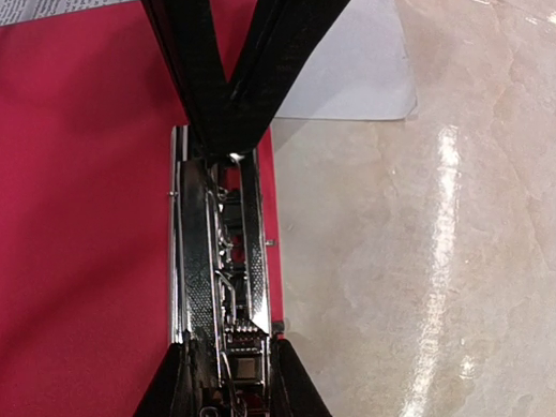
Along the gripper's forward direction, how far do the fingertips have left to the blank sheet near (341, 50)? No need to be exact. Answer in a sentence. To be level with the blank sheet near (341, 50), the gripper must still advance 3 in.
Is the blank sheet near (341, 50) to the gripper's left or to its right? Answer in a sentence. To reach the blank sheet near (341, 50), the hand has to go right.
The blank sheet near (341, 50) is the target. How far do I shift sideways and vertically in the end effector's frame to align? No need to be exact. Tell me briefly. You'd move 2 in right and 3 in up.
